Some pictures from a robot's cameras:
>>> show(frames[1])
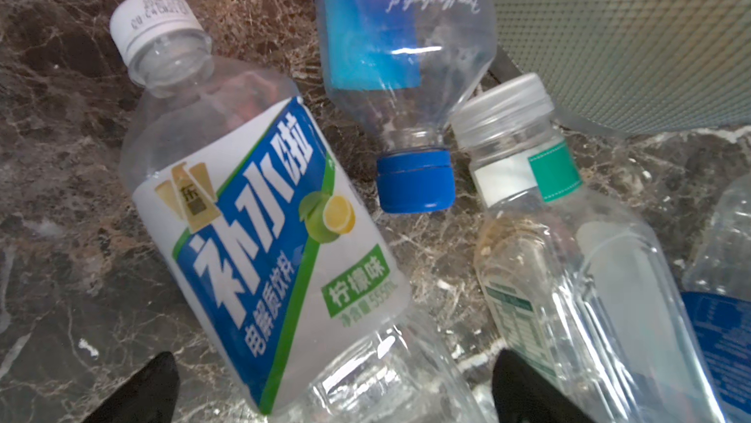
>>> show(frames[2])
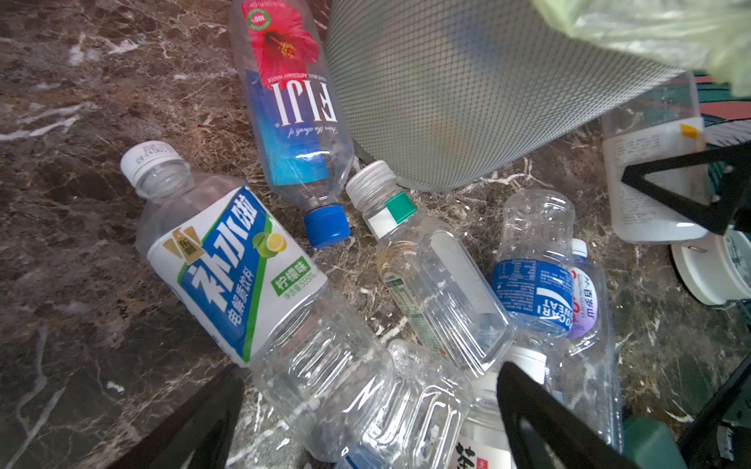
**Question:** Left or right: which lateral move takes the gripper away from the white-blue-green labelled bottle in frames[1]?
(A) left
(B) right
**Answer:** A

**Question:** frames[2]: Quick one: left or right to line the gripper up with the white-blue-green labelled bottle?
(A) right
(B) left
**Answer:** B

